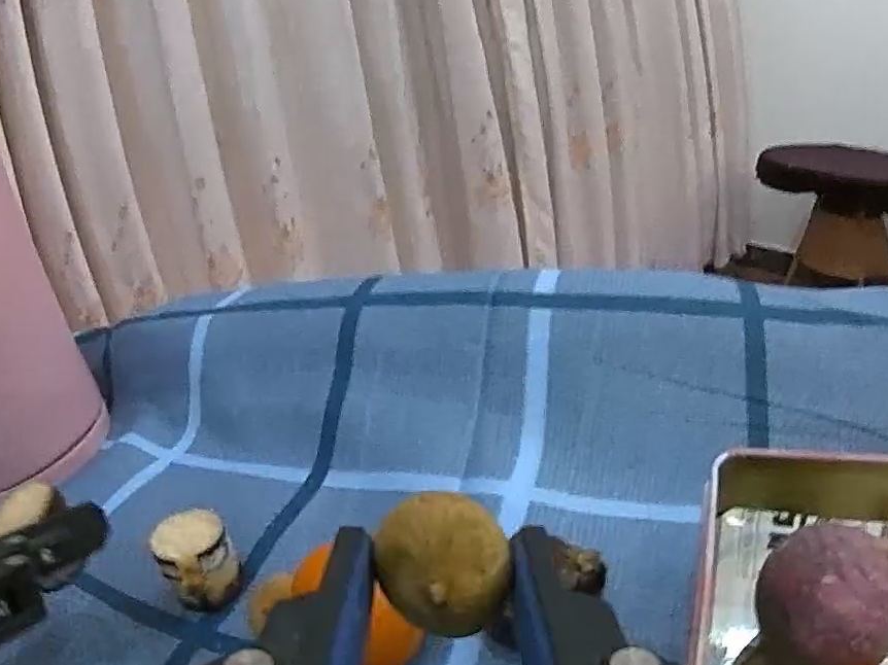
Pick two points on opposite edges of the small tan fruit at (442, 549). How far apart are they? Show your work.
True size ~ 2.7 cm
Endpoints: (442, 492), (442, 634)
Apparent size = 634 - 492 = 142 px
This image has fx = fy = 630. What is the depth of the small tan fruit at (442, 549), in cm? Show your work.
Distance from the camera = focal length * true size / apparent size = 630 * 2.7 / 142 = 12.0 cm
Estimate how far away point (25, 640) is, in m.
0.222
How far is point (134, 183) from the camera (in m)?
0.910
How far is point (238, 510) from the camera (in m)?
0.294
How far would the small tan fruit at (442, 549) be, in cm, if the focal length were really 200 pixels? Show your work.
Distance from the camera = focal length * true size / apparent size = 200 * 2.7 / 142 = 3.8 cm
